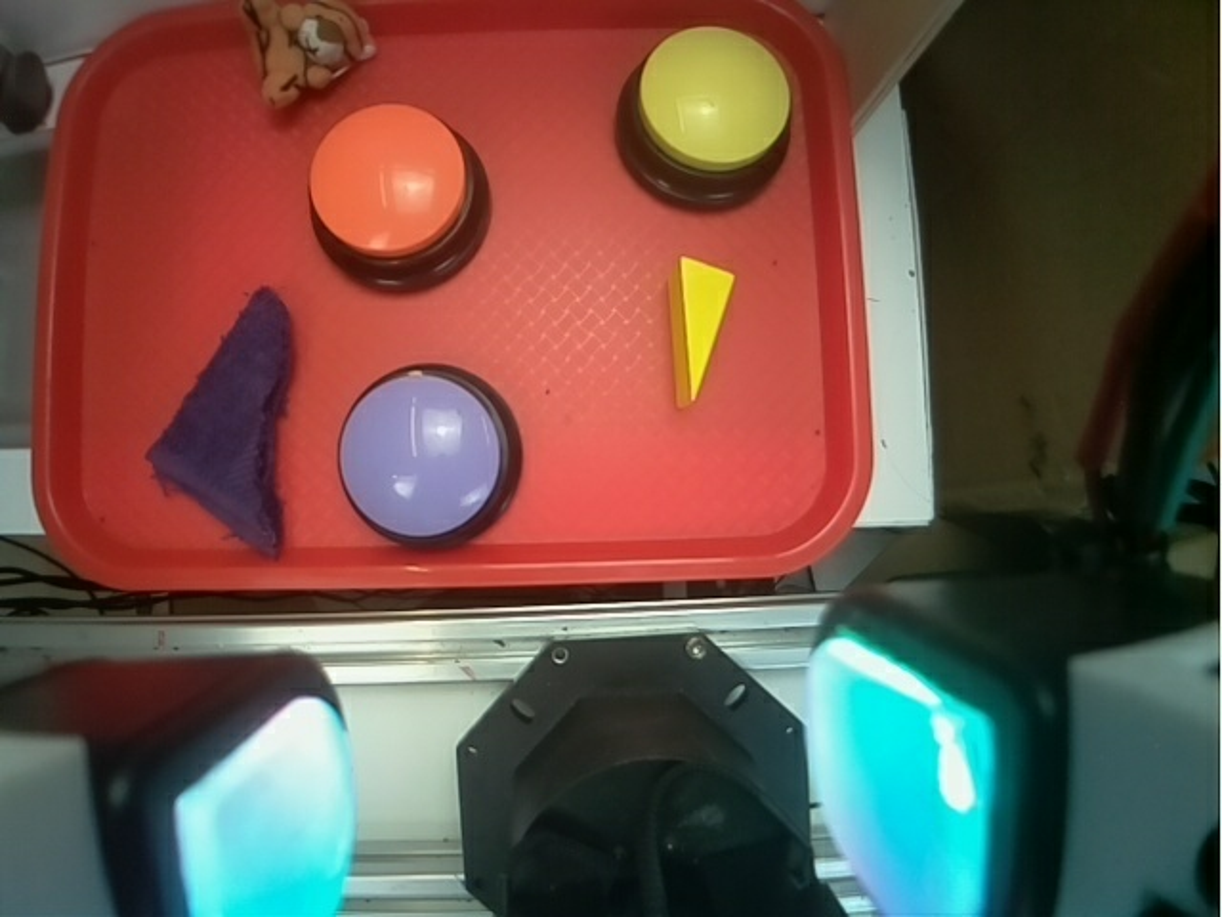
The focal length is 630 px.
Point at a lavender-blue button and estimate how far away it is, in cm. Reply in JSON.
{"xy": [428, 455], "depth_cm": 27.6}
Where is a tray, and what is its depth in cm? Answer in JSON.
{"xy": [841, 480], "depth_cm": 30.2}
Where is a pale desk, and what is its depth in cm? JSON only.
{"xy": [894, 325], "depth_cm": 31.7}
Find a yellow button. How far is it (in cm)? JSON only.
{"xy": [711, 113], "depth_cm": 28.6}
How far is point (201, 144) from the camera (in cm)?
30.9
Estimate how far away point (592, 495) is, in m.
0.31
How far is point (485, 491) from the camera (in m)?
0.28
